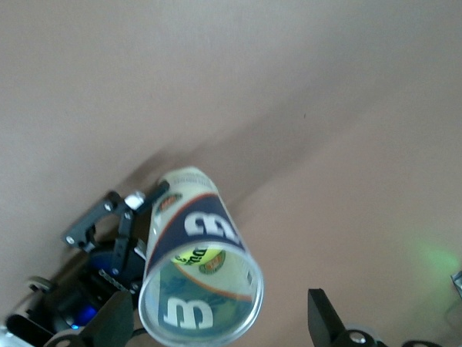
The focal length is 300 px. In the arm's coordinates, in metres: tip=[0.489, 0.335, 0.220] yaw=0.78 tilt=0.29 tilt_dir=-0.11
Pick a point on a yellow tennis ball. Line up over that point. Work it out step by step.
Yellow tennis ball: pixel (199, 260)
Going straight down, the gripper lands at: (196, 176)
Error right in the image ≈ -0.009 m
Error up in the image ≈ -0.019 m
Image right, in the arm's axes = (cos(yaw), sin(yaw)) = (cos(0.78), sin(0.78)) = (0.711, 0.703)
Image up, in the arm's axes = (-sin(yaw), cos(yaw)) = (-0.703, 0.711)
Move = error right * image right + error up * image up = -0.009 * (0.711, 0.703) + (-0.019) * (-0.703, 0.711) = (0.007, -0.020) m
Goal = tip + move = (0.489, 0.335) + (0.007, -0.020) = (0.496, 0.315) m
Length of the move = sqrt(0.007^2 + (-0.020)^2) = 0.021 m
Already lined up (within 0.02 m)? 0.021 >= 0.02, so no
